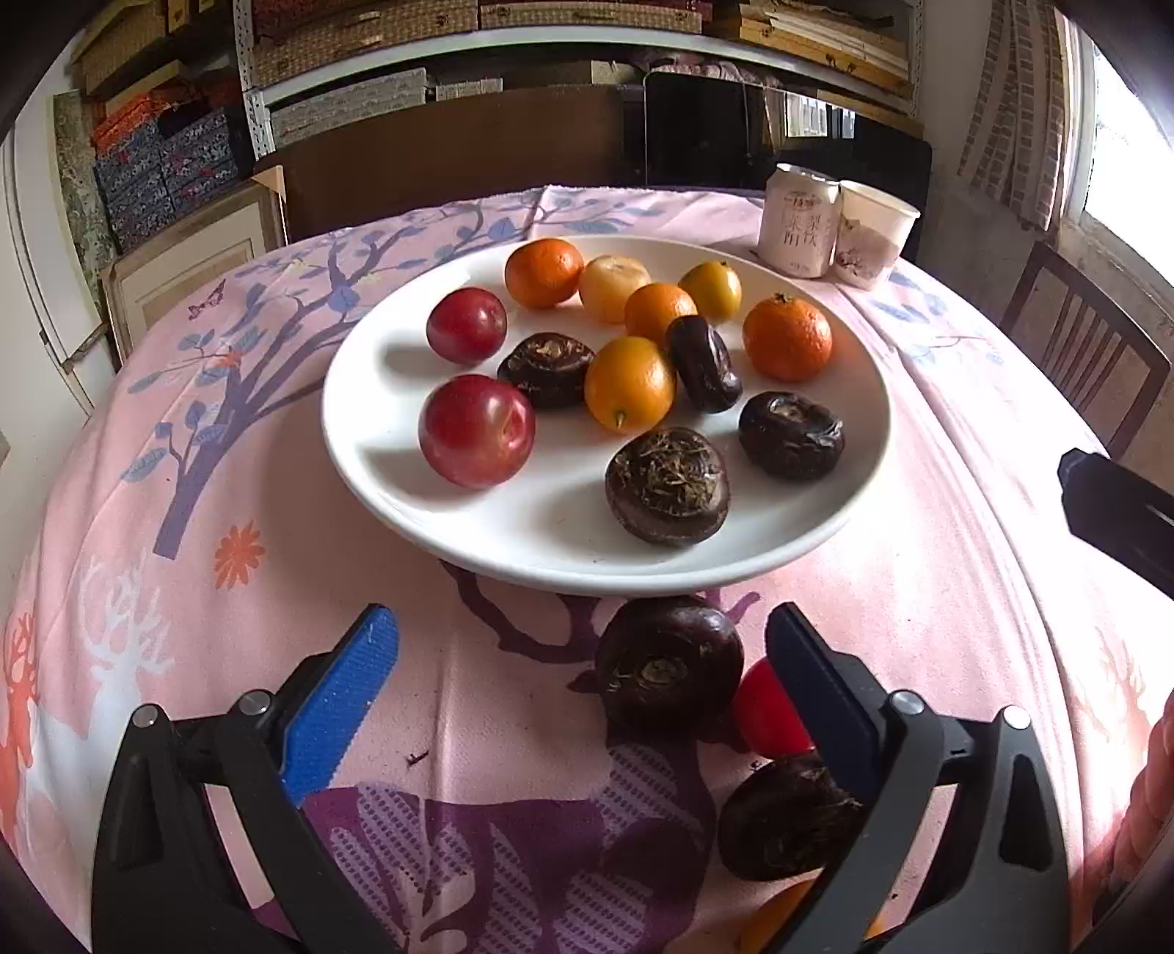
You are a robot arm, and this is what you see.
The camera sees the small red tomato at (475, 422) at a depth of 0.141m.
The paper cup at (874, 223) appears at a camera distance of 0.258m.
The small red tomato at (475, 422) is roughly 0.040m across.
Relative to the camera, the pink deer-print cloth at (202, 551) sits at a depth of 0.155m.
